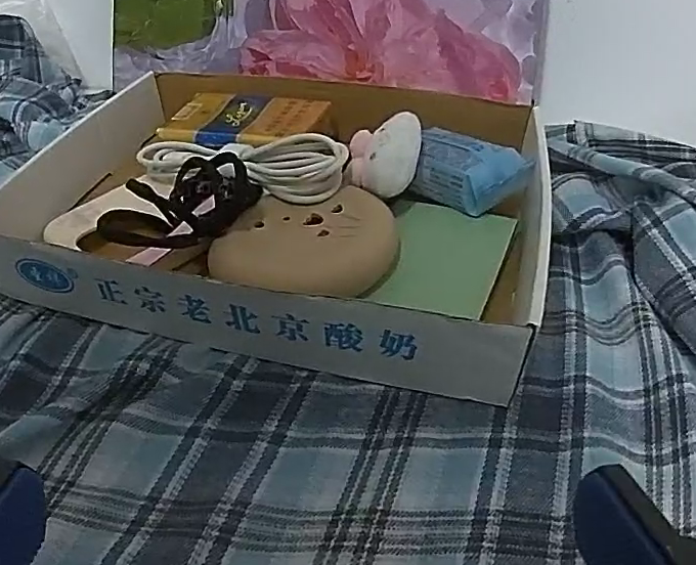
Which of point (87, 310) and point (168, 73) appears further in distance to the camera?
point (168, 73)

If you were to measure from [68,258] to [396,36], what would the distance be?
0.229 meters

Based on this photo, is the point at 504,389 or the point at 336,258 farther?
the point at 336,258

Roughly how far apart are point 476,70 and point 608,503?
29.4 cm

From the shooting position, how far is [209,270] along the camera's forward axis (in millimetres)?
260

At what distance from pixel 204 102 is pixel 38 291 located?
0.511 feet

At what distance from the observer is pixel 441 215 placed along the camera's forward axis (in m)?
0.285

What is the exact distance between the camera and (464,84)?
0.346m

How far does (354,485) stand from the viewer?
183 millimetres

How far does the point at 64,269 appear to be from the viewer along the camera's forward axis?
228mm

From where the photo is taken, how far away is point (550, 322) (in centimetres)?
25.2

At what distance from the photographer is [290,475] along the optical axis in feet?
0.610

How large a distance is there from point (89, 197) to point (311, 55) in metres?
0.159

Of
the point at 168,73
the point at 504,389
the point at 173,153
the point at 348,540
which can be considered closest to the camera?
the point at 348,540

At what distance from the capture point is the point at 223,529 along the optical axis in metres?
0.170

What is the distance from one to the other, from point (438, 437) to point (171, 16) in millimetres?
334

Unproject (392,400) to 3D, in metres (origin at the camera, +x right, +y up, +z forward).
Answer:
(0.015, -0.040, 0.212)

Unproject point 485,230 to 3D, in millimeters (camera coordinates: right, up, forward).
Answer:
(61, 23, 275)

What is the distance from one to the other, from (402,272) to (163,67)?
25.5 cm

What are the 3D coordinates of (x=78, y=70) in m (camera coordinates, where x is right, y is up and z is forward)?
(-0.236, 0.189, 0.498)

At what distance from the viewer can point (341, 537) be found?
0.169 meters

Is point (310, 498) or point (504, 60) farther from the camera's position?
point (504, 60)

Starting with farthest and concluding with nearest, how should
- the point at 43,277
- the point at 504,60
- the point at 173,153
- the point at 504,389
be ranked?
the point at 504,60
the point at 173,153
the point at 43,277
the point at 504,389
